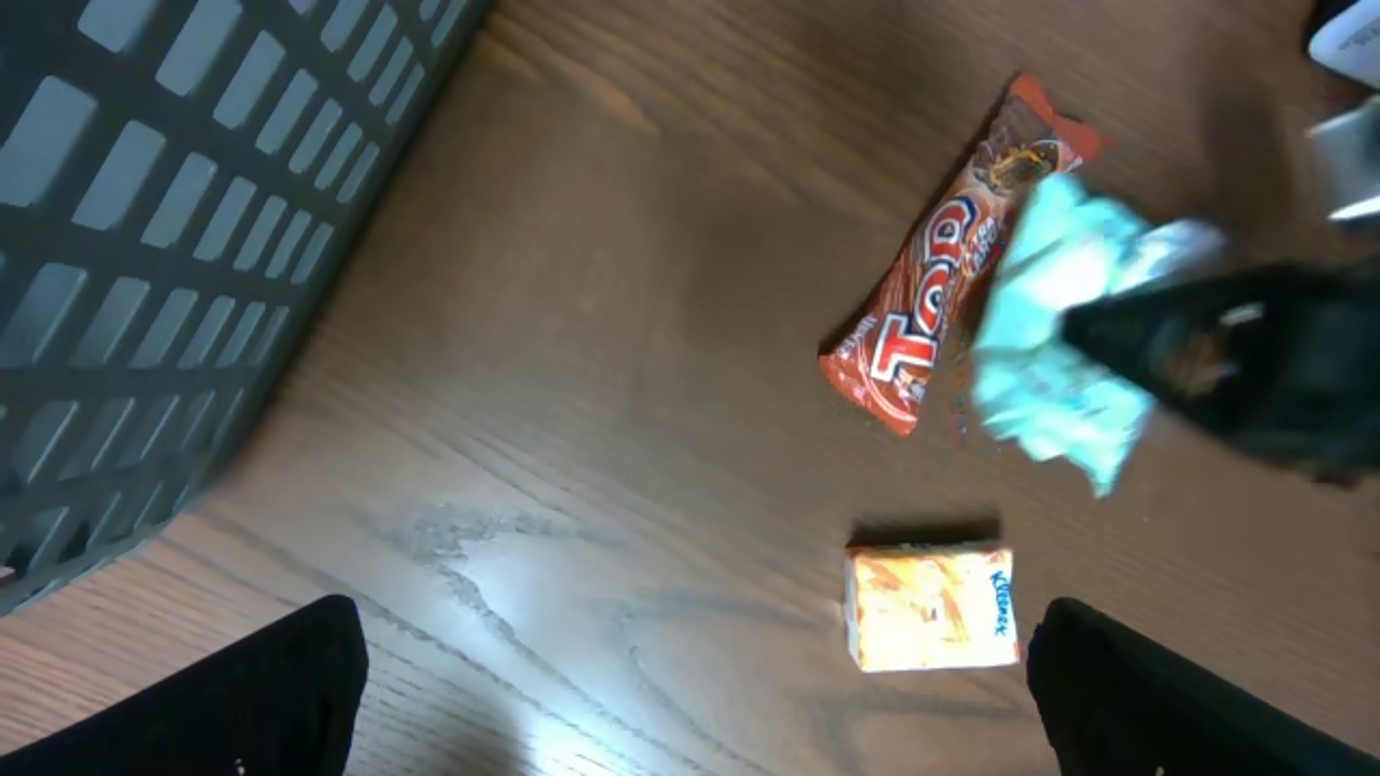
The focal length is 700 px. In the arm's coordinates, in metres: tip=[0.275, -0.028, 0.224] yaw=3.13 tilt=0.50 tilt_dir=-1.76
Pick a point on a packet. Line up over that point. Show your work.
Packet: at (1038, 143)
Spot straight below the gripper: (642, 479)
Error right in the picture ≈ 0.179 m
Error up in the picture ≈ 0.159 m
Picture right, in the arm's axes = (cos(yaw), sin(yaw)) = (cos(3.13), sin(3.13)) = (-1.000, 0.012)
Picture up, in the arm's axes = (-sin(yaw), cos(yaw)) = (-0.012, -1.000)
Move = error right * picture right + error up * picture up = 0.179 * (-1.000, 0.012) + 0.159 * (-0.012, -1.000) = (-0.181, -0.157) m
Target = tip + move = (0.275, -0.028) + (-0.181, -0.157) = (0.094, -0.185) m
Length of the move = sqrt((-0.181)^2 + (-0.157)^2) = 0.240 m
Lined up to begin with (within 0.02 m)? 0.240 >= 0.02, so no
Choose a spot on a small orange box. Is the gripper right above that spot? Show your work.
Small orange box: at (932, 615)
Spot straight below the gripper: (642, 479)
Error right in the picture ≈ 0.127 m
Error up in the picture ≈ -0.057 m
Picture right, in the arm's axes = (cos(yaw), sin(yaw)) = (cos(3.13), sin(3.13)) = (-1.000, 0.012)
Picture up, in the arm's axes = (-sin(yaw), cos(yaw)) = (-0.012, -1.000)
Move = error right * picture right + error up * picture up = 0.127 * (-1.000, 0.012) + (-0.057) * (-0.012, -1.000) = (-0.126, 0.059) m
Target = tip + move = (0.275, -0.028) + (-0.126, 0.059) = (0.149, 0.031) m
Length of the move = sqrt((-0.126)^2 + 0.059^2) = 0.139 m
Lined up (within 0.02 m)? 0.139 >= 0.02, so no
